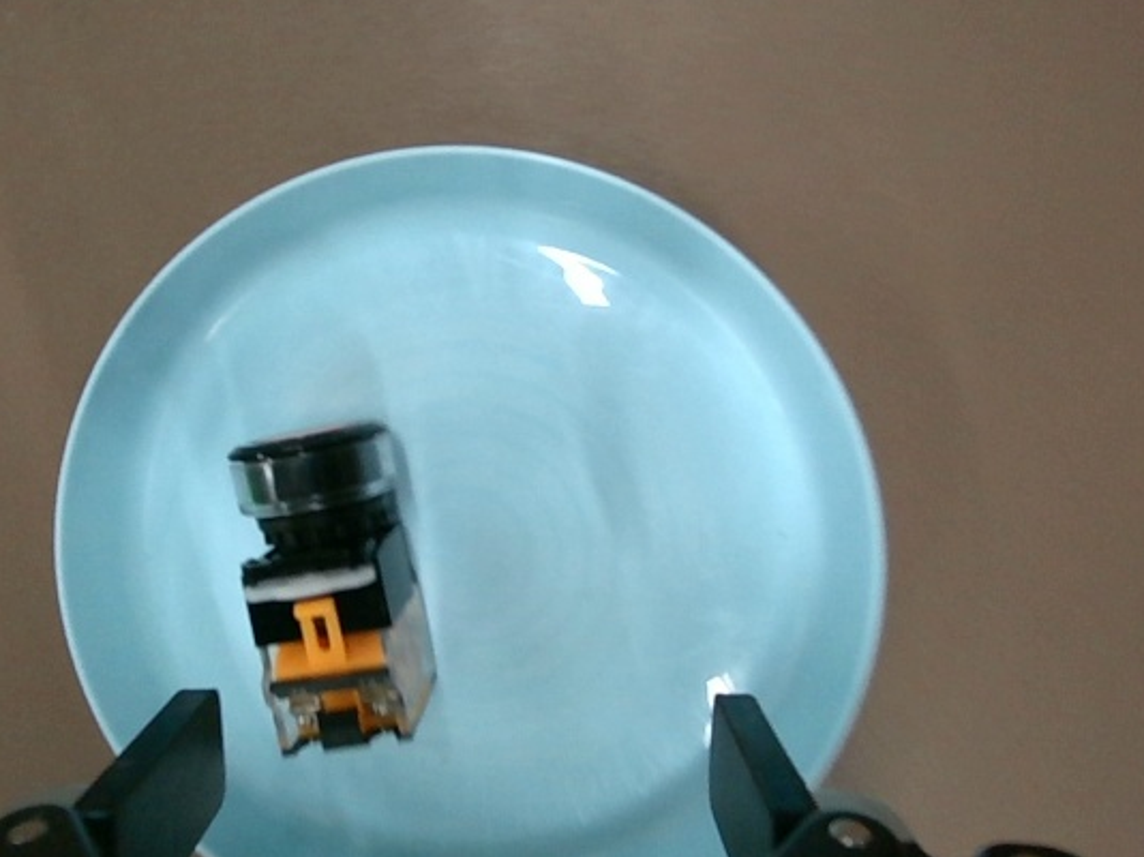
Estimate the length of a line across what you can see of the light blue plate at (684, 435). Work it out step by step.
Physical size ≈ 18.6 cm
Opposite edges: (56, 538), (885, 538)
Size in pixels = 885 − 56 = 829 px
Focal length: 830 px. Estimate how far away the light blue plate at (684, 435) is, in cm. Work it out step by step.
Depth = focal length × physical size ÷ size in pixels = 830 × 18.6 ÷ 829 = 18.6 cm
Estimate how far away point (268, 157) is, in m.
0.198
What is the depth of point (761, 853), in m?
0.117
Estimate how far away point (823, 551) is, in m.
0.189
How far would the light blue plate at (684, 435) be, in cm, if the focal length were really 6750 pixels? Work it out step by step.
Depth = focal length × physical size ÷ size in pixels = 6750 × 18.6 ÷ 829 = 151.4 cm
